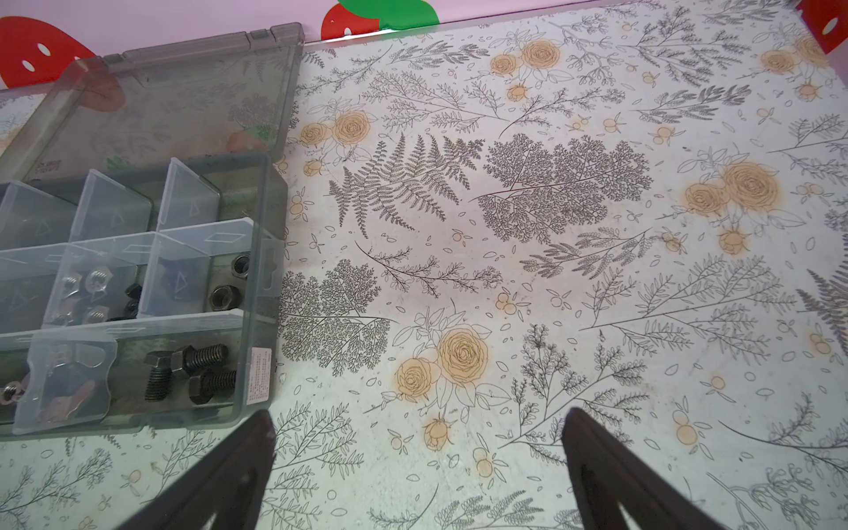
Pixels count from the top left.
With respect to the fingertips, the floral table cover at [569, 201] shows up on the right side of the frame.
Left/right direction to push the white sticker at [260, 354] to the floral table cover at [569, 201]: right.
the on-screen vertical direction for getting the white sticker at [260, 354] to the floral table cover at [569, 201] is up
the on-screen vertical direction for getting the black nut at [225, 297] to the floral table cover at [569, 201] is up
